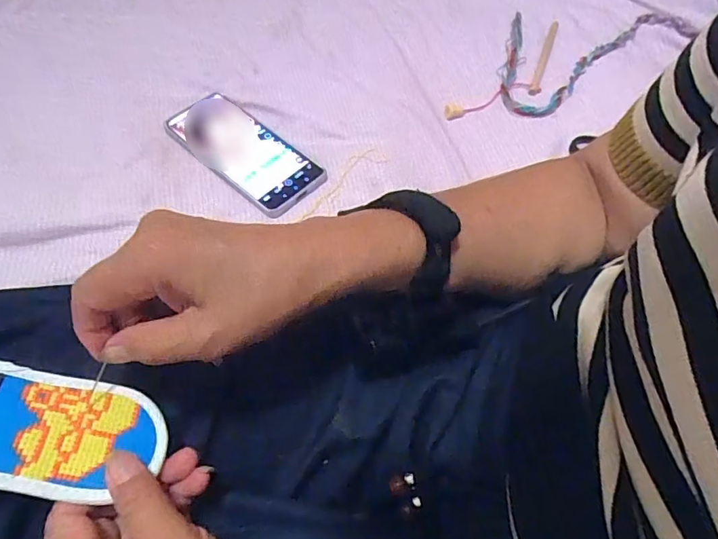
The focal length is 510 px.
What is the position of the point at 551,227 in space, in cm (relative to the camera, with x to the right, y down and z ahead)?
(10.9, -2.4, 30.1)

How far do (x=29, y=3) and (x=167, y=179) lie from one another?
13.43 inches

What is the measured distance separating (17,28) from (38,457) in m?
0.55

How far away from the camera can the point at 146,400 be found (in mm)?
259

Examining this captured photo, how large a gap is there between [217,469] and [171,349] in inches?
3.81

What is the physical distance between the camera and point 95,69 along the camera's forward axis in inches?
21.35

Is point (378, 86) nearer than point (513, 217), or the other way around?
point (513, 217)

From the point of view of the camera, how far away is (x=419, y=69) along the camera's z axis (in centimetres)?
61.9

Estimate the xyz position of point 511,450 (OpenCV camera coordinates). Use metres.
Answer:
(0.075, 0.090, 0.262)

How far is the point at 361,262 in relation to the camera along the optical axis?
9.70 inches

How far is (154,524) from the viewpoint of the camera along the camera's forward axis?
0.21 m

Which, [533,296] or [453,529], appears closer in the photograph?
[453,529]

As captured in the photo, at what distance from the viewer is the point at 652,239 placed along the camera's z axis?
8.06 inches

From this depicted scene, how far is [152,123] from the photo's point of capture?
0.50 m

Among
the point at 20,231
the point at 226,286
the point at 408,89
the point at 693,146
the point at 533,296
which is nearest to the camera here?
the point at 226,286

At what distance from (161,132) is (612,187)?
1.329ft

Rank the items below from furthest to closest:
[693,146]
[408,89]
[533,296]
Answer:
1. [408,89]
2. [533,296]
3. [693,146]

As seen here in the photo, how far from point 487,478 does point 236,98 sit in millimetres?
452

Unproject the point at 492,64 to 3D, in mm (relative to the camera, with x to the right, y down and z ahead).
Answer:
(159, -246, 630)

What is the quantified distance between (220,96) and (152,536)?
455mm

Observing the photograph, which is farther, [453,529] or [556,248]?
[556,248]

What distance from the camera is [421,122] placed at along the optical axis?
0.56 metres

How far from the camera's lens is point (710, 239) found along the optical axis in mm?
182
